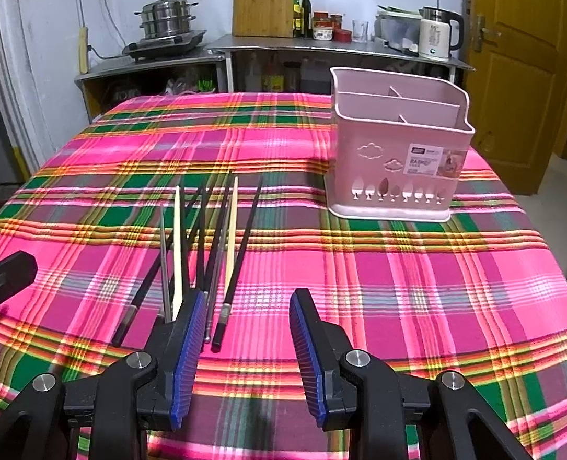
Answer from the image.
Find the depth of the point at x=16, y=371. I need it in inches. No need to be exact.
7 in
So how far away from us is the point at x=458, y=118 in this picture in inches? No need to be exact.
12 in
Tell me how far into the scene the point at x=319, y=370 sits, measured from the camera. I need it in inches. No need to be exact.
3 in
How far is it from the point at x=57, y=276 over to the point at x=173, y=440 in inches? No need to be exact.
8 in
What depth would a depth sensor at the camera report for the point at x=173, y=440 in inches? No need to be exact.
7 in
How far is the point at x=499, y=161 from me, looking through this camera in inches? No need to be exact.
61 in
